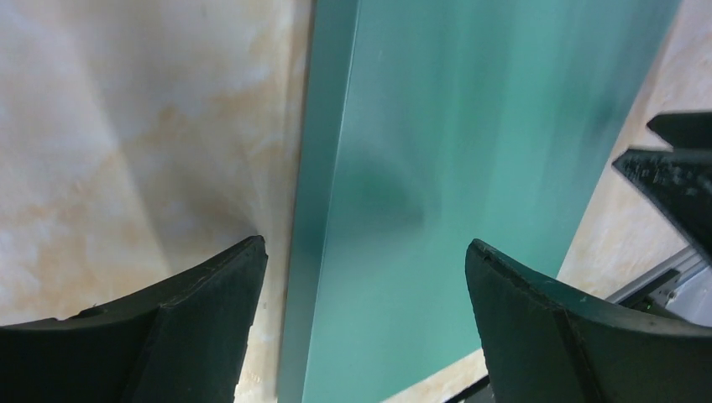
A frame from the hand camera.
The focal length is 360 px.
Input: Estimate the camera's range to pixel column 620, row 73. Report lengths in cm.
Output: 22.4 cm.
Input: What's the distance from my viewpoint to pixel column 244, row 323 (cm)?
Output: 12.5 cm.
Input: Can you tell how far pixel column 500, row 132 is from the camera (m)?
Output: 0.178 m.
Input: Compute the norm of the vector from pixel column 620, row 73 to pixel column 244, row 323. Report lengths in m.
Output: 0.256 m.
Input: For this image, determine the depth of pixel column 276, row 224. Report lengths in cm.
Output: 15.2 cm.
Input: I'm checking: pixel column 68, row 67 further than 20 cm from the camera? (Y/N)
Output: N.
